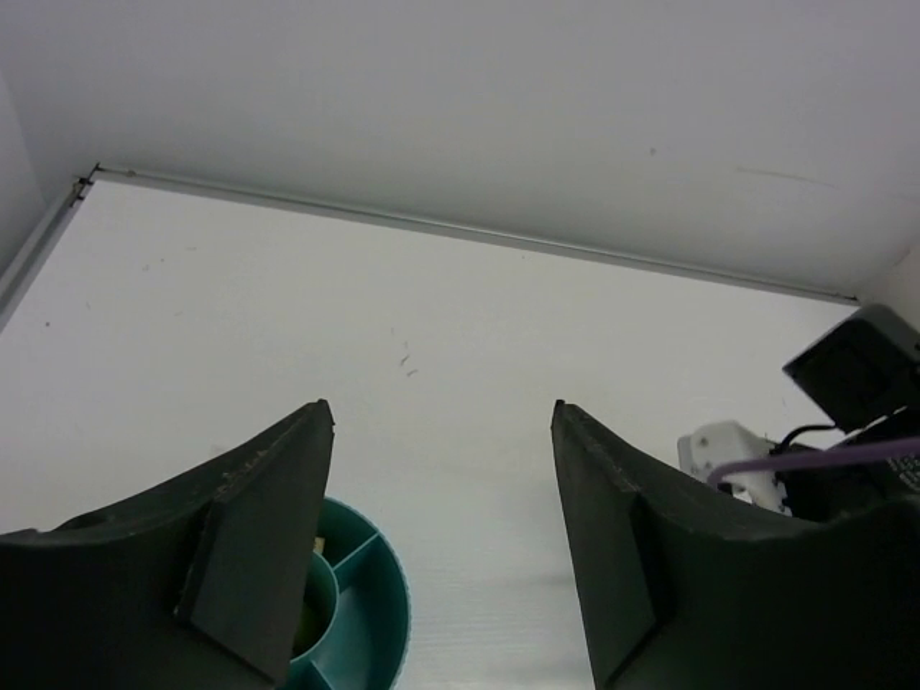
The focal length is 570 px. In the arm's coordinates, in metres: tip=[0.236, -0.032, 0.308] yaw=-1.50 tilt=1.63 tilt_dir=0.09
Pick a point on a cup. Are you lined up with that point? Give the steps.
Cup: pixel (362, 611)
Where the gripper would land, going straight down: (336, 677)
Gap right in the image ≈ 0.012 m
Gap up in the image ≈ 0.038 m
Image right, in the arm's axes = (cos(yaw), sin(yaw)) = (cos(-1.50), sin(-1.50)) = (0.071, -0.997)
Image up, in the arm's axes = (-sin(yaw), cos(yaw)) = (0.997, 0.071)
Move = gap right × image right + gap up × image up = 0.012 × (0.071, -0.997) + 0.038 × (0.997, 0.071) = (0.039, -0.009) m
Target = tip + move = (0.236, -0.032) + (0.039, -0.009) = (0.275, -0.041) m
Length of the move = √(0.039² + (-0.009)²) = 0.040 m
Lined up (within 0.02 m)? 0.040 ≥ 0.02, so no
